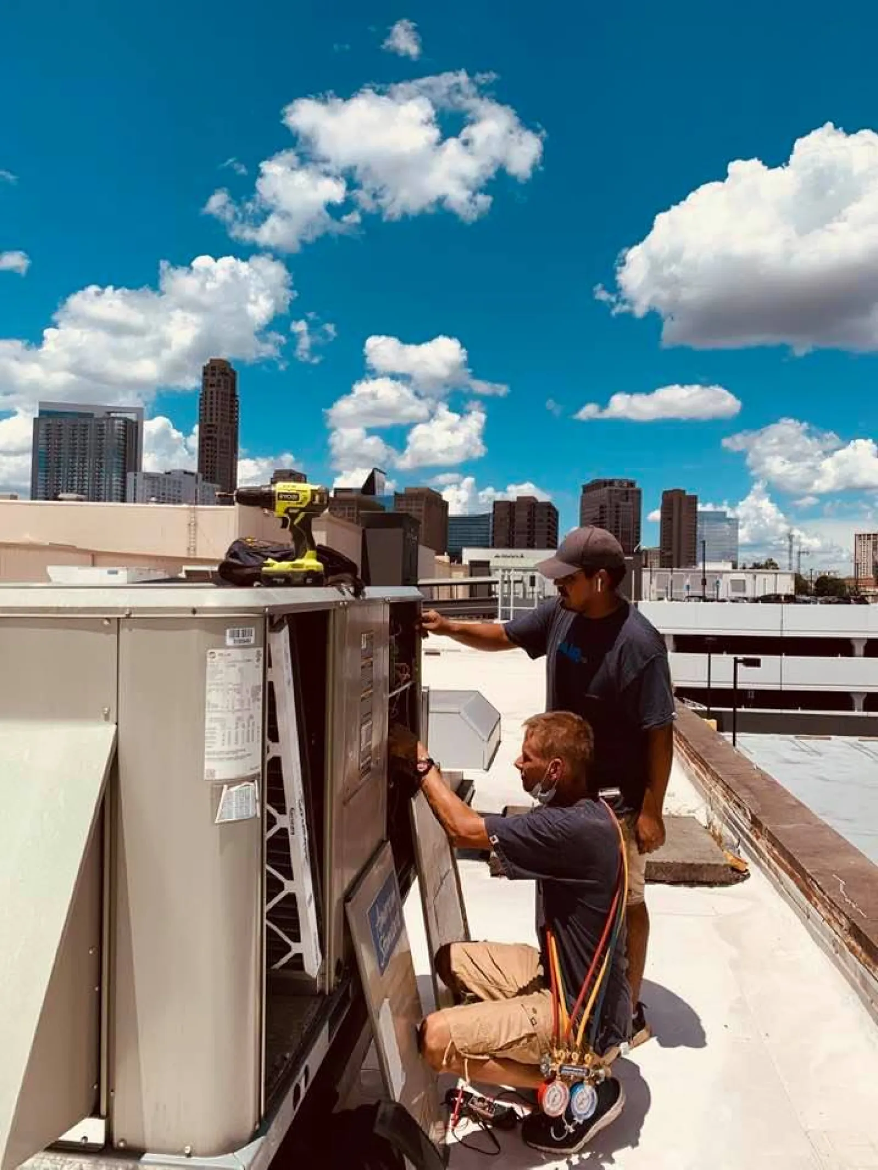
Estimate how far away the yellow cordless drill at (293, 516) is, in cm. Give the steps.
Edge pixels: (280, 481), (280, 585)
Actual size ≈ 31.3 cm
Size in pixels = 585 − 481 = 104 px
Focal length ≈ 810 px
Distance = focal length × actual size / size in pixels = 810 × 31.3 / 104 = 243.8 cm
